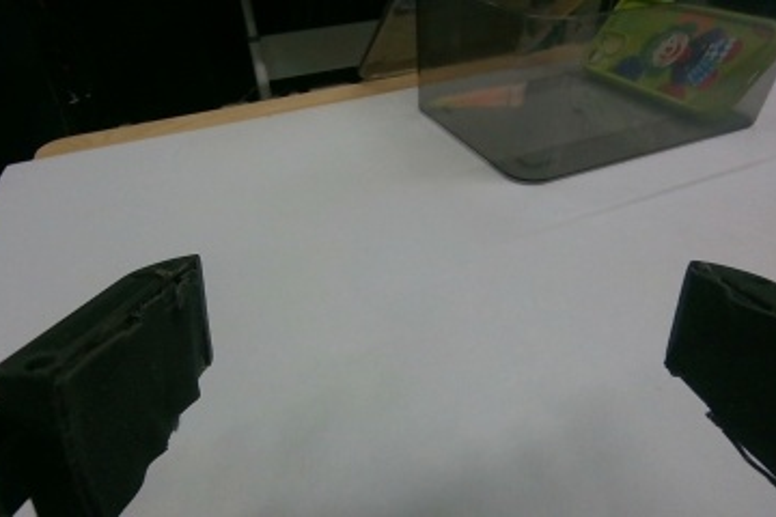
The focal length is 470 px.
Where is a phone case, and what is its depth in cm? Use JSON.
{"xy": [688, 54], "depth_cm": 28.6}
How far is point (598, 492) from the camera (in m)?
0.150
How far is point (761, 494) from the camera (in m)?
0.148
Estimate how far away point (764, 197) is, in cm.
28.1
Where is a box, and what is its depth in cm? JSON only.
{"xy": [574, 85], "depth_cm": 26.4}
